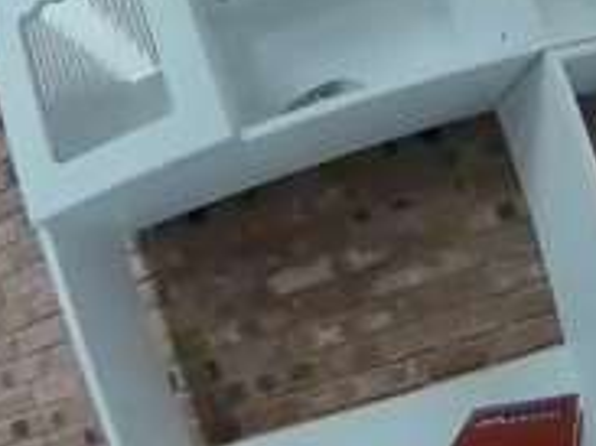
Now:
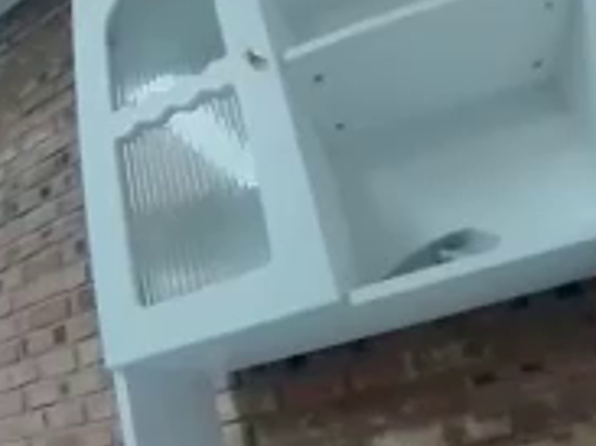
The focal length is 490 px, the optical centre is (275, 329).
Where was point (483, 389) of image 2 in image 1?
[361, 225]
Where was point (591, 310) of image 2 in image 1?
[450, 154]
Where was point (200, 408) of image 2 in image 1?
[115, 267]
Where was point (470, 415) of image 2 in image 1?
[352, 248]
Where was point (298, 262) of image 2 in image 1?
[195, 110]
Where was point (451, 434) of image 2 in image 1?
[337, 266]
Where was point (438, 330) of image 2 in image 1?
[319, 177]
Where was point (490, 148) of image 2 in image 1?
[358, 15]
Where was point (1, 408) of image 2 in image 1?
out of view
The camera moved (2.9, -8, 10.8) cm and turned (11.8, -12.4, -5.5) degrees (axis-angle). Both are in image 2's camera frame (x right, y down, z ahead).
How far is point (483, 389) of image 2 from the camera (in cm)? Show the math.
In image 1: (361, 225)
Lens distortion: too large to triangulate
Depth by eye ≈ 72.5 cm
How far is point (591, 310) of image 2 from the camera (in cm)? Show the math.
In image 1: (450, 154)
Lens distortion: too large to triangulate
Depth by eye ≈ 68.0 cm
